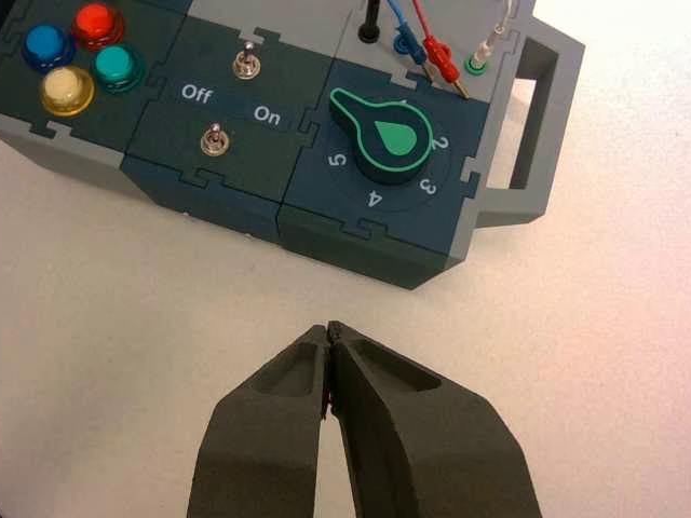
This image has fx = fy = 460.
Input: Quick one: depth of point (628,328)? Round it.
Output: 33 cm.
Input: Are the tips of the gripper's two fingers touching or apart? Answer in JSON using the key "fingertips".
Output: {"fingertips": "touching"}
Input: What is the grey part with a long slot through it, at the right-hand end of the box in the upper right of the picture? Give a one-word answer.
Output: handle
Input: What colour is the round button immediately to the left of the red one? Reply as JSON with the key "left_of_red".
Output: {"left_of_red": "blue"}
